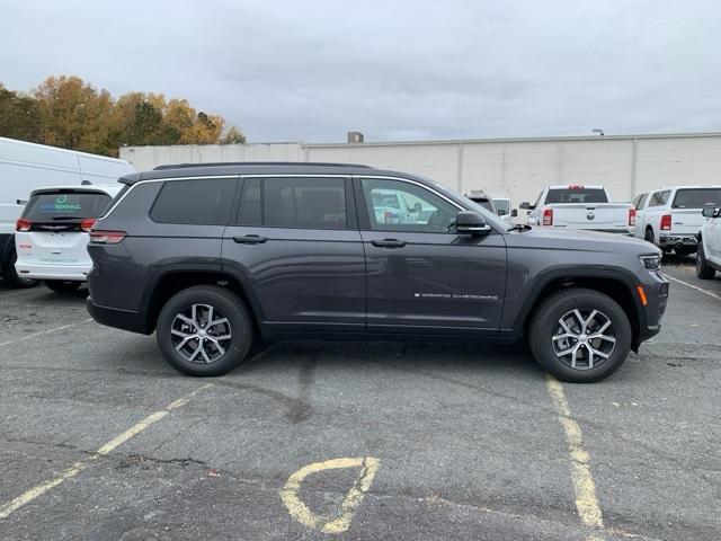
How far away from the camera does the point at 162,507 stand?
310cm

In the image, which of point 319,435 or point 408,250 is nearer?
point 319,435

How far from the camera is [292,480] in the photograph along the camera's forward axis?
11.1 ft

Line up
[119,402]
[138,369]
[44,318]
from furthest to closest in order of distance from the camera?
[44,318] > [138,369] > [119,402]

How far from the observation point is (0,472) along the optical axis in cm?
349

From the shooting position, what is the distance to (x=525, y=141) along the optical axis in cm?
2636

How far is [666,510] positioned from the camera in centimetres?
307

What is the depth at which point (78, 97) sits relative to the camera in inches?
1992

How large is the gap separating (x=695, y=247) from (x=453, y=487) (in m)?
12.3

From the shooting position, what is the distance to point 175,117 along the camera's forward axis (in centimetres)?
6194

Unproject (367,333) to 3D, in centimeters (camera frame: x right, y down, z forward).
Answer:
(6, 53, 511)

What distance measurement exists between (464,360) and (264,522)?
3.13 meters

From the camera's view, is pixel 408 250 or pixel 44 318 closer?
pixel 408 250

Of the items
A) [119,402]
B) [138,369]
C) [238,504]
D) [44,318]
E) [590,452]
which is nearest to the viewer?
[238,504]

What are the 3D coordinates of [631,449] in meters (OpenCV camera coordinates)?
(1.71, 1.13, 3.79)

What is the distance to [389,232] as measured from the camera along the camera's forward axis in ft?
16.5

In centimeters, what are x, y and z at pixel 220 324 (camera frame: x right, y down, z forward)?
(-121, 46, 520)

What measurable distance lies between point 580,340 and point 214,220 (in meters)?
3.26

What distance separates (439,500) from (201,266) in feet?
9.47

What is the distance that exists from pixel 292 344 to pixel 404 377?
1588 mm

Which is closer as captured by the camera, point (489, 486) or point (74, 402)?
point (489, 486)

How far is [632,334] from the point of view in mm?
5090

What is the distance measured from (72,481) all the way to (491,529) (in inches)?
90.9
